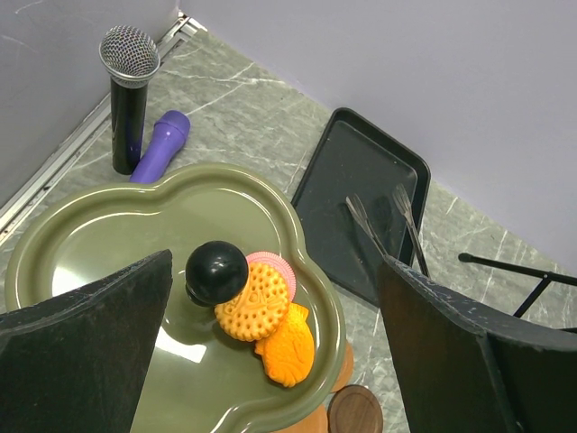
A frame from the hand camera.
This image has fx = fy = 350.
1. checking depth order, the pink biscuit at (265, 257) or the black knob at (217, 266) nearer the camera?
Should be the black knob.
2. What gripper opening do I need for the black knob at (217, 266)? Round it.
It measures about 0.03 m.
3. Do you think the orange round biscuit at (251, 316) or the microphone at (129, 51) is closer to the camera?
Going with the orange round biscuit.
